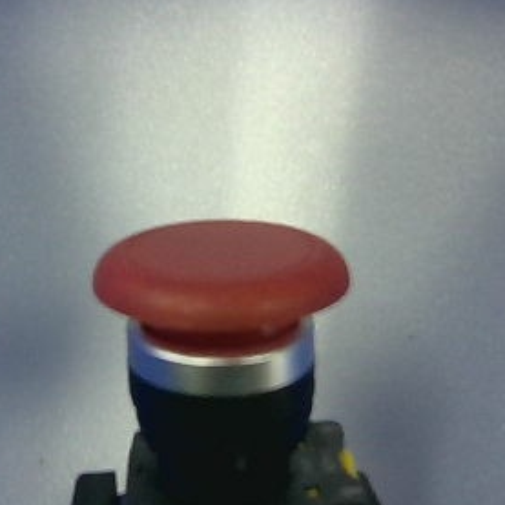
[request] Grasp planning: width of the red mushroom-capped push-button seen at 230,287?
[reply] 41 millimeters, roughly.
